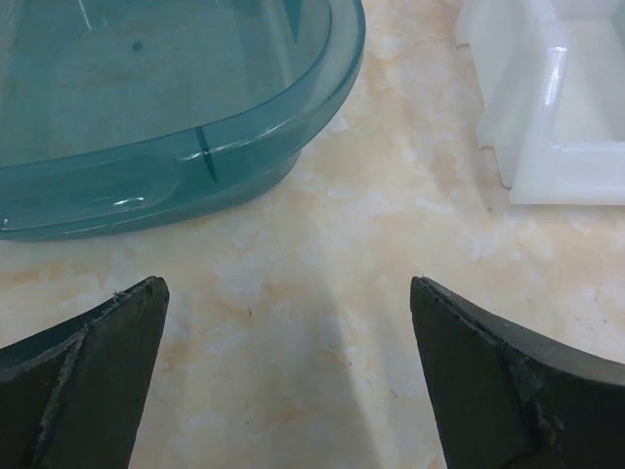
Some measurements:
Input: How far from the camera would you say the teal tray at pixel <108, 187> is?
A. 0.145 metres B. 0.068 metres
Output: A.
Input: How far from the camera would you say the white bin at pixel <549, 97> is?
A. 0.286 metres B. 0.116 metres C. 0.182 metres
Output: C.
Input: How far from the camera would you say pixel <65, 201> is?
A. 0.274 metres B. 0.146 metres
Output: B.
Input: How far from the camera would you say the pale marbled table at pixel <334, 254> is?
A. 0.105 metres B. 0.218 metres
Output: B.
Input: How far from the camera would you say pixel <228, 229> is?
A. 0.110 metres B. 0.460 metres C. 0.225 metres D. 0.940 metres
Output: C.
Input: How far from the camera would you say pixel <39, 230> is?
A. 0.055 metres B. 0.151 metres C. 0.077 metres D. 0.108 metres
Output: B.
